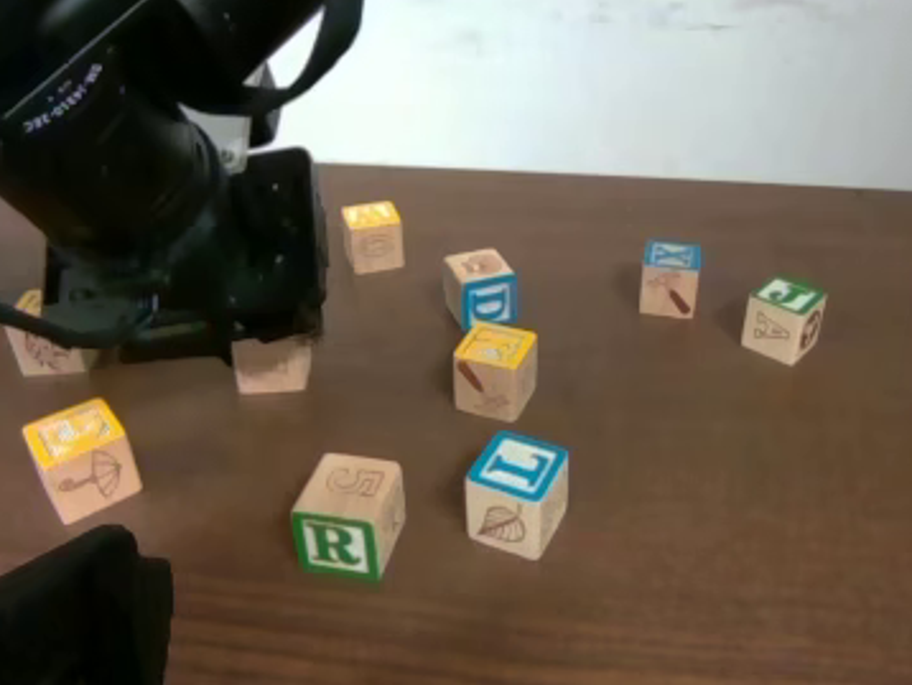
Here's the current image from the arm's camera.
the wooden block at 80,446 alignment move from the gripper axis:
17.9 cm to the left, 11.7 cm down.
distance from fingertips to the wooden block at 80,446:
28.1 cm.
